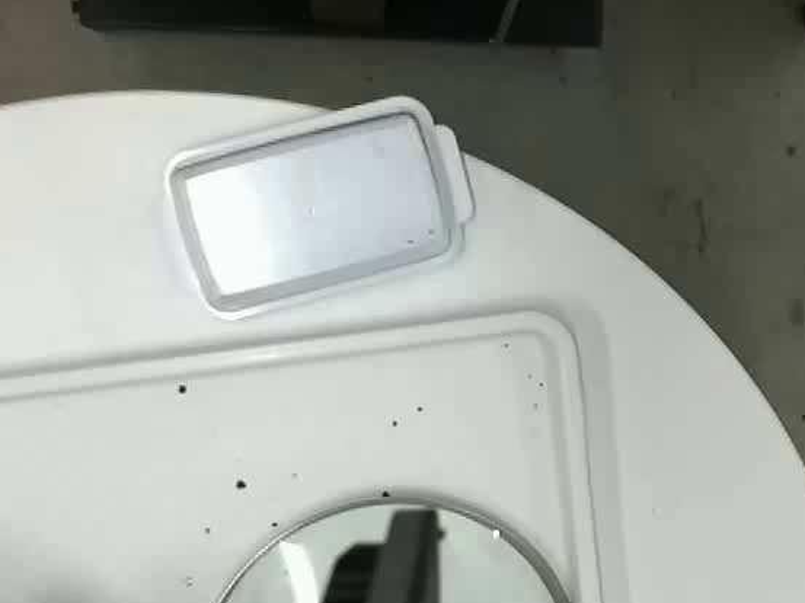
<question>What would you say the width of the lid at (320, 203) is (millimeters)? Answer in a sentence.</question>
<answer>The span of the lid at (320, 203) from edge to edge is 97 millimeters.</answer>
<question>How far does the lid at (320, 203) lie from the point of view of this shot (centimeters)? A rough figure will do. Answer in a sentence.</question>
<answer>The depth of the lid at (320, 203) is 63 centimeters.</answer>
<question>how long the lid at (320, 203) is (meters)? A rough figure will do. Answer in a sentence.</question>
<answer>At its longest, the lid at (320, 203) measures roughly 0.17 meters.</answer>
